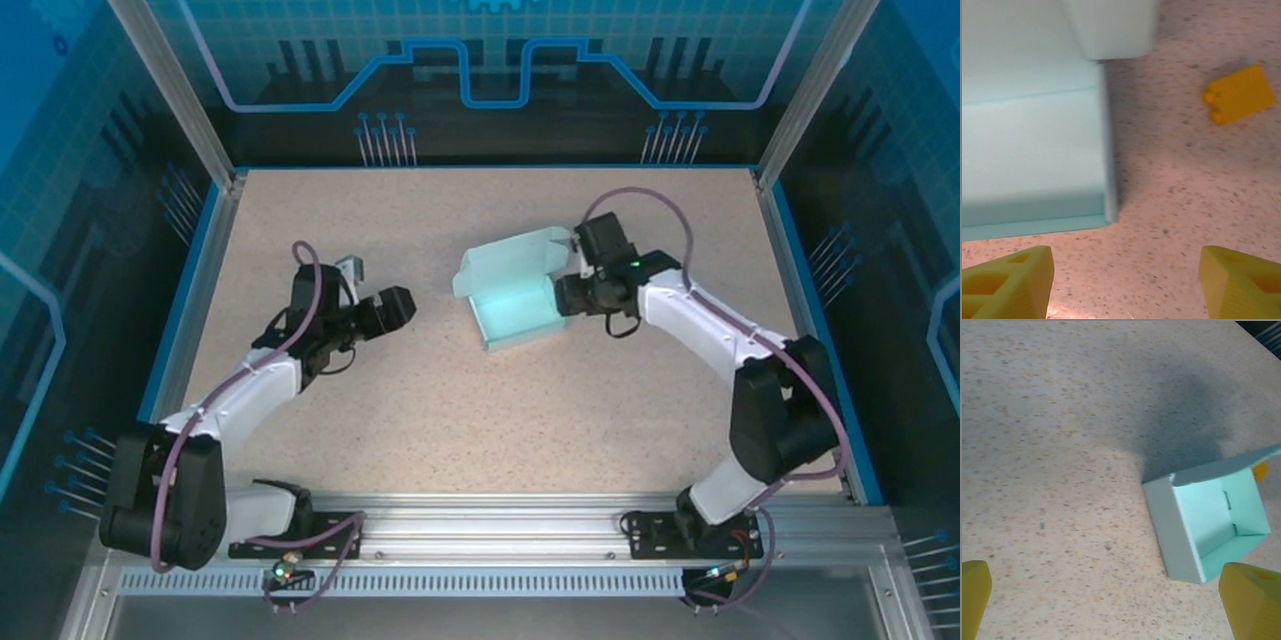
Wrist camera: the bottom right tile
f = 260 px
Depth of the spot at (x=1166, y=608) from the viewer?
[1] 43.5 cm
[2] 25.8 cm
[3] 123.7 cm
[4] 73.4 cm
2
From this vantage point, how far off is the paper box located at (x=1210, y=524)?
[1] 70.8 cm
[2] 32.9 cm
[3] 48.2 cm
2
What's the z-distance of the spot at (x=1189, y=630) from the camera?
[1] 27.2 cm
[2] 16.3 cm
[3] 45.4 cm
1
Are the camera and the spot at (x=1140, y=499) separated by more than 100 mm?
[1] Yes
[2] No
1
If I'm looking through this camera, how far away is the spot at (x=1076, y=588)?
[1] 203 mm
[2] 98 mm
1
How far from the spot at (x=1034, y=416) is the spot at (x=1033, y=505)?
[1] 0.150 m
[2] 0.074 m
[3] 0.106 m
2
